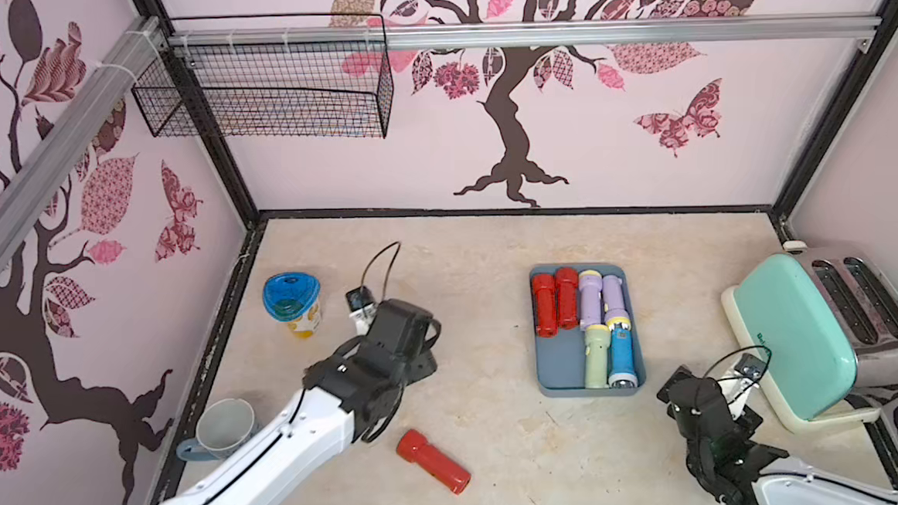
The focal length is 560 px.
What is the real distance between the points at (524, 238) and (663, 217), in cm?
31.0
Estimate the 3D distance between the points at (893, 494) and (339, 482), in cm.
72.4
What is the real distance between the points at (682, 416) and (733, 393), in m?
0.116
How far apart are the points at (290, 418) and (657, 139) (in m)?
0.926
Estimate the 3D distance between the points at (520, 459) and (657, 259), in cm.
51.8
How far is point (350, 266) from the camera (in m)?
1.150
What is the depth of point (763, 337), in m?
0.945
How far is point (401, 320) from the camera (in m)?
0.629
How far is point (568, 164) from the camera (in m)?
1.209
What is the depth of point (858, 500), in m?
0.524
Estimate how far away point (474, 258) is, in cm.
116.2
